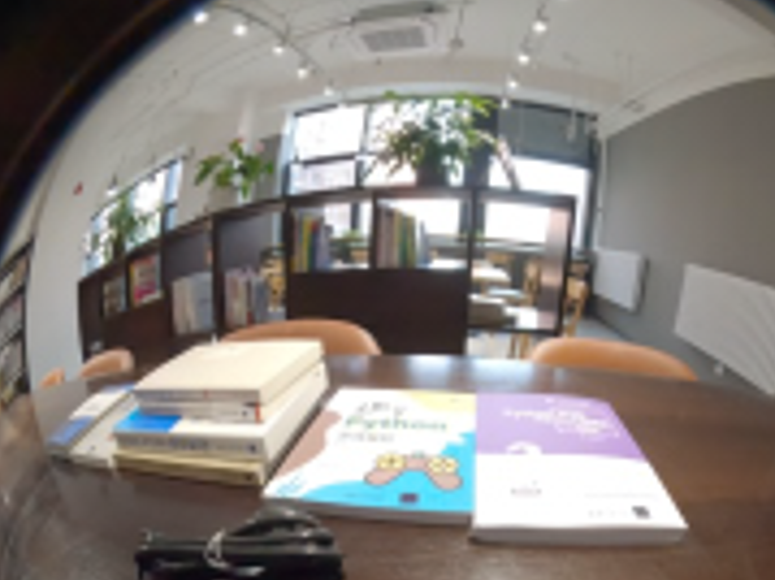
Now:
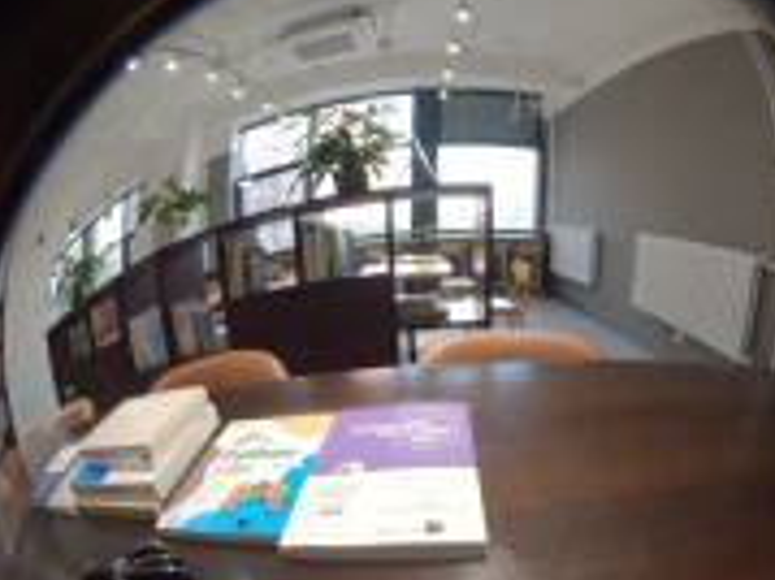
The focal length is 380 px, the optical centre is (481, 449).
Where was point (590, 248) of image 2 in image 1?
[637, 274]
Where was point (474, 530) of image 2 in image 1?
[673, 517]
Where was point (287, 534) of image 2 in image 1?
[480, 513]
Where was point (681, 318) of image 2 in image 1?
[723, 350]
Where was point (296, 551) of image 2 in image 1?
[496, 533]
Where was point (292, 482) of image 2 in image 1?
[459, 457]
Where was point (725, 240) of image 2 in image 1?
[772, 279]
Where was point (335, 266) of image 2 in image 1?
[409, 255]
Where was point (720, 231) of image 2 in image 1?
[768, 270]
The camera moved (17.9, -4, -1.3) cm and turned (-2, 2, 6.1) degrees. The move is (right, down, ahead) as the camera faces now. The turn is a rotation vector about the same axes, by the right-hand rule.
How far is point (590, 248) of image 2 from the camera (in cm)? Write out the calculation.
Match in image 1: (637, 274)
Lens distortion: too large to triangulate
Depth by eye ≈ 397.7 cm
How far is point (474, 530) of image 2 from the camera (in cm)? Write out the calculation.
Match in image 1: (673, 517)
Lens distortion: too large to triangulate
Depth by eye ≈ 33.4 cm
